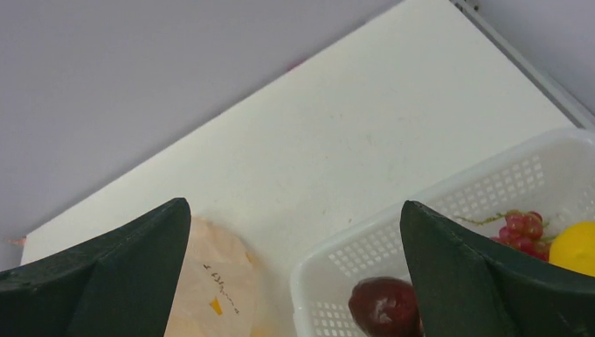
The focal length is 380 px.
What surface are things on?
A white tabletop
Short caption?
Gripper above a bin of produce
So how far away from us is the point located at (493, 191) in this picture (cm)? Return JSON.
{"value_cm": 40.4}
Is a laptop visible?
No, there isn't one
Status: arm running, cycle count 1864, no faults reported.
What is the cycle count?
The cycle count is 1864.
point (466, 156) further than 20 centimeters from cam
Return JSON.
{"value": true}
